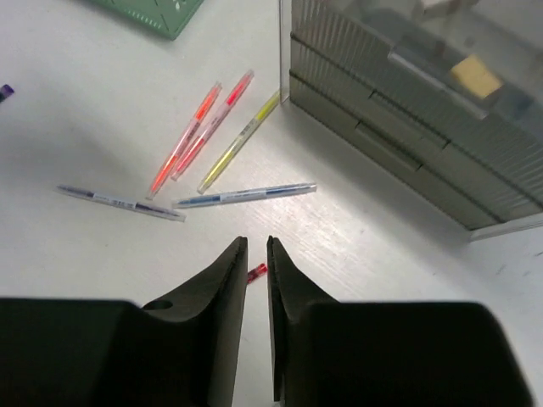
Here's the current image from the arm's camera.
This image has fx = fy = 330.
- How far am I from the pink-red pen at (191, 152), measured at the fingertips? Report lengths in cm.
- around 24.0 cm
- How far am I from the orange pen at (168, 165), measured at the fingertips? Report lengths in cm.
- around 24.4 cm
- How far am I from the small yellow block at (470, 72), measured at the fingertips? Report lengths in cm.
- around 21.2 cm
